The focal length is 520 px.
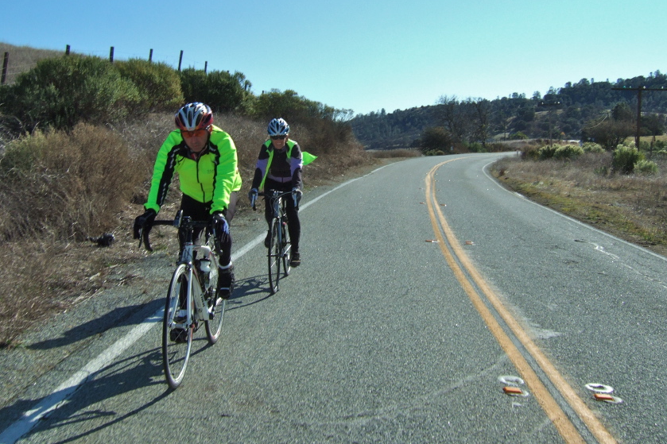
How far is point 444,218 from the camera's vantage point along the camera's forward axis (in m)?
12.5

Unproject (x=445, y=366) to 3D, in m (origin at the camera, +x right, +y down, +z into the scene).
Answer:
(0.92, 1.19, 4.33)

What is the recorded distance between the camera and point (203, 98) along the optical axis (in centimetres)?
2614

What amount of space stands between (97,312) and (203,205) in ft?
5.74

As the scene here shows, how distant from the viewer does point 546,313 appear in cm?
578

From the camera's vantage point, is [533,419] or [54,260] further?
[54,260]

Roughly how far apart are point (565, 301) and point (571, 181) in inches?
785

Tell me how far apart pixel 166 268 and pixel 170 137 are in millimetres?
3139

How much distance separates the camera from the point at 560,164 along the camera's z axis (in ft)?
114

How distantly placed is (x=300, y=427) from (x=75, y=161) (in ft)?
23.8

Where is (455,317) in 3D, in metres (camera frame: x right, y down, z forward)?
(1.28, 1.01, 5.55)

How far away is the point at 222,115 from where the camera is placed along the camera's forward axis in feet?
80.8

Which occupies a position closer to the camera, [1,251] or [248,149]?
[1,251]

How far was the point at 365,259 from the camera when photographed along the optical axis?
8053 millimetres

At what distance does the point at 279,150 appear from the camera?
6883 mm

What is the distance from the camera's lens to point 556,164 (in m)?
34.8

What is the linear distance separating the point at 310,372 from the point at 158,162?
2.14 metres

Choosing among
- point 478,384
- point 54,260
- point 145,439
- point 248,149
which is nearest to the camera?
point 145,439

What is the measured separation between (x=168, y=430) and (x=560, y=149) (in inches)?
1612

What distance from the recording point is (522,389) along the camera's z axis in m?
3.95

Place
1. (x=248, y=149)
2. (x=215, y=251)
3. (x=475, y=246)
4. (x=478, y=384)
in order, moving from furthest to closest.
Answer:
(x=248, y=149) > (x=475, y=246) > (x=215, y=251) > (x=478, y=384)

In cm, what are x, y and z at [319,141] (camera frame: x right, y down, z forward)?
(-84, -498, 3229)

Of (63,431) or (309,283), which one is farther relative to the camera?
(309,283)
